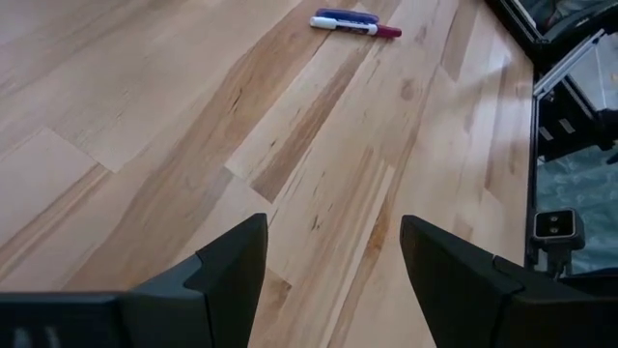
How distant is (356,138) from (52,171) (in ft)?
0.75

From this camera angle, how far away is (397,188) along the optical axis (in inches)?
12.18

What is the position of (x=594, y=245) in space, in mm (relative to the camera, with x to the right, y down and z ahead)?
(1813, 434, 1980)

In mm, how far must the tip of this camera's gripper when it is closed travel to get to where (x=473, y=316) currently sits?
50

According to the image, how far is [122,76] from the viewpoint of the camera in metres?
0.20

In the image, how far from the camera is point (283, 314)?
8.26 inches

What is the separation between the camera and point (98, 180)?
176 millimetres

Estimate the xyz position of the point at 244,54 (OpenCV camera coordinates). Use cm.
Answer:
(-5.5, -10.1, 25.9)

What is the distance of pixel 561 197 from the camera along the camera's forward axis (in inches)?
91.86

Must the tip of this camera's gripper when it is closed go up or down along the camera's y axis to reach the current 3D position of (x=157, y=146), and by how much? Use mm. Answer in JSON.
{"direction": "up", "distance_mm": 39}

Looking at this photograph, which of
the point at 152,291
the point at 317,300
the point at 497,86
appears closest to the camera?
the point at 152,291

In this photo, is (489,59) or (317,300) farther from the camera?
(489,59)

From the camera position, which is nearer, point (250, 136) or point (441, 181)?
point (250, 136)

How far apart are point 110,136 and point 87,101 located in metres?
0.03

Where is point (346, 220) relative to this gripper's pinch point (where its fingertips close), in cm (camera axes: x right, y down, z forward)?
(2.0, 1.8, 15.3)

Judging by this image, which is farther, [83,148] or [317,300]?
[317,300]

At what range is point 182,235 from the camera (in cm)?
19.1

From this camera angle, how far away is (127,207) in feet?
0.59

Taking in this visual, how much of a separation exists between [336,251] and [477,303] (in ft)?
0.60

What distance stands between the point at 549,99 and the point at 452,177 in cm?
51.6

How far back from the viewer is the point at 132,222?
0.18 meters

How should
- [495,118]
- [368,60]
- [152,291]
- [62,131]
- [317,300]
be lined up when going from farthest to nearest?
[495,118] → [368,60] → [317,300] → [62,131] → [152,291]

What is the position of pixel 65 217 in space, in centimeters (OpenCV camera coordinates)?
(-12.9, 2.2, 16.3)

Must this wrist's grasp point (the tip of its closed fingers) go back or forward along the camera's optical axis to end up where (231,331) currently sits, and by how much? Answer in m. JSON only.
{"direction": "back", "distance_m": 0.039}

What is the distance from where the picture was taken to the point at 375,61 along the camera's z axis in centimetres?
35.5

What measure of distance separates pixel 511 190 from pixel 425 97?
0.19 meters

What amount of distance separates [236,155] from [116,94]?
83 mm
